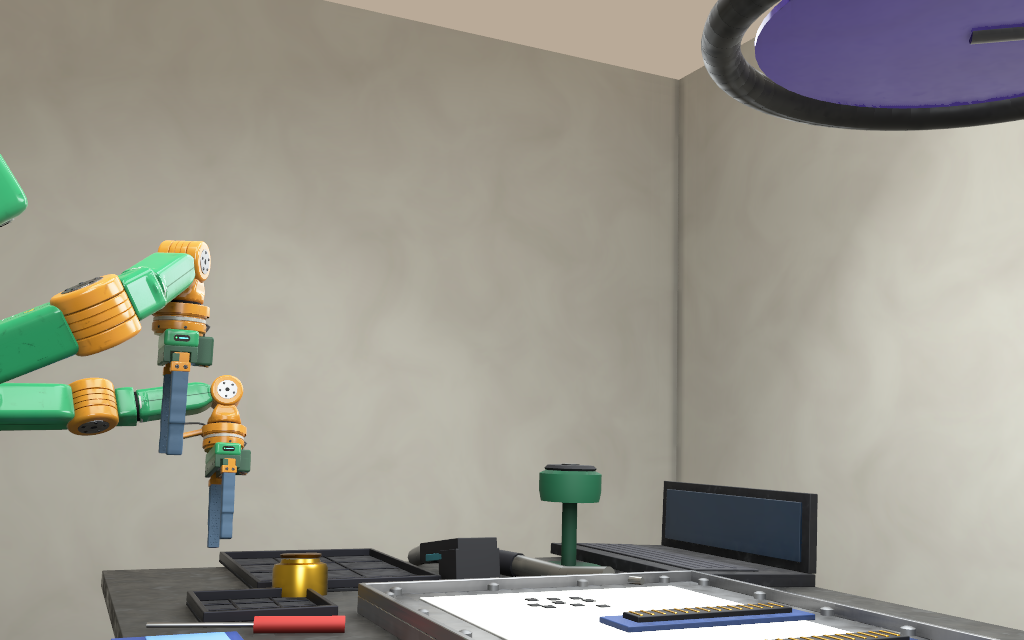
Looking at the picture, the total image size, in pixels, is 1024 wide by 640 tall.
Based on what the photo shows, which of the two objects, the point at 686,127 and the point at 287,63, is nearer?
the point at 287,63

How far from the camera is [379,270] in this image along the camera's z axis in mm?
3600

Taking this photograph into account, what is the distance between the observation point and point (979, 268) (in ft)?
9.179

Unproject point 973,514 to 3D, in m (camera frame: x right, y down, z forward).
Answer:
(1.336, 0.563, 2.751)

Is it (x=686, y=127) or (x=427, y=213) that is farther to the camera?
(x=686, y=127)

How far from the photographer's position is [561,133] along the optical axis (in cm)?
400.7

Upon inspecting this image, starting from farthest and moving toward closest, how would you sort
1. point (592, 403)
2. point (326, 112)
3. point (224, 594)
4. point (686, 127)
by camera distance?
point (686, 127) → point (592, 403) → point (326, 112) → point (224, 594)

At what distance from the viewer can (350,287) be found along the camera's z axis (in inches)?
139.54

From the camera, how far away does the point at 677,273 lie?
419.0 cm

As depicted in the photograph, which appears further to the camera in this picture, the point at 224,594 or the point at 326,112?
the point at 326,112

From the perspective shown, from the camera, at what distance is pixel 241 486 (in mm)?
3304

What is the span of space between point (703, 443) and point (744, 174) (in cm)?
111.0

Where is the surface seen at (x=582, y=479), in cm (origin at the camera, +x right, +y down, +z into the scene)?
(16.4, 37.1, 221.3)

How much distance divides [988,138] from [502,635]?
7.401ft

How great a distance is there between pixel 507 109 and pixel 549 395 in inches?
46.67

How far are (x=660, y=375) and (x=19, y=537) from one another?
249.4 cm

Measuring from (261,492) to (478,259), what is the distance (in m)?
1.214

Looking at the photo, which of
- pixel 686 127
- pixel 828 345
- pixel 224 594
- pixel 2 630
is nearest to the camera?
pixel 224 594

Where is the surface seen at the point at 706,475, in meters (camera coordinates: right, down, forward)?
(0.796, 0.637, 3.891)

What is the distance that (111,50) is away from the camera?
10.714 ft

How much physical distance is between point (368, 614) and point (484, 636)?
1.081ft

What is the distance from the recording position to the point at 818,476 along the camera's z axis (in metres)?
3.321

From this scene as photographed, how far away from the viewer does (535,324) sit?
12.670ft
